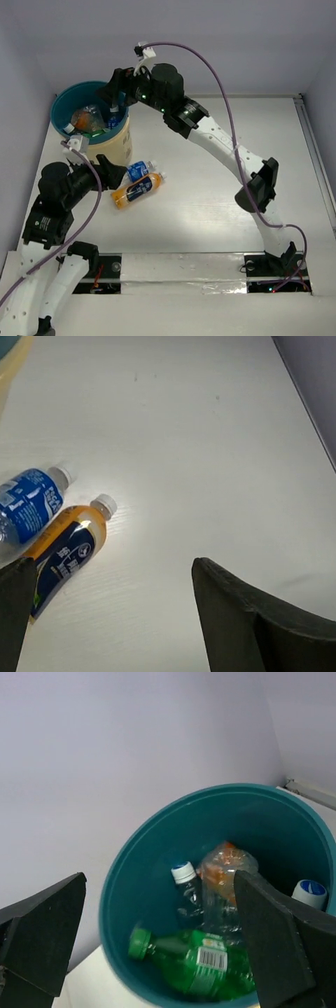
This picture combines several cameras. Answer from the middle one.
> For the blue-labelled bottle @ (15, 509), what's the left/right correction for the gripper? [meters] Tell me briefly.
0.105m to the left.
> The orange bottle @ (68, 555), relative to the gripper: left side or right side? Tell me briefly.
I'd say left.
> Along the line the hand is pointing, how far ahead of the fingertips does the blue-labelled bottle @ (15, 509) lie? [meters] Tell me briefly.
0.148m along the approach axis.
> How much approach distance remains between the fingertips and the orange bottle @ (68, 555)? [meters] Tell me briefly.
That'd be 0.118m.
